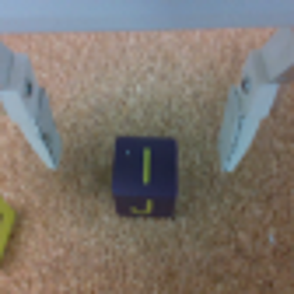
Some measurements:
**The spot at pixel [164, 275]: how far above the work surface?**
0.000 m

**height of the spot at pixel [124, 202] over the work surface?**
0.026 m

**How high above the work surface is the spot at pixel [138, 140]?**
0.041 m

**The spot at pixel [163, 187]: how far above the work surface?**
0.039 m

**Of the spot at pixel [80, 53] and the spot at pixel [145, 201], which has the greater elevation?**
The spot at pixel [145, 201]

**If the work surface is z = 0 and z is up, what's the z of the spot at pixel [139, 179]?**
0.039 m

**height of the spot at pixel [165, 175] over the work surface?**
0.039 m

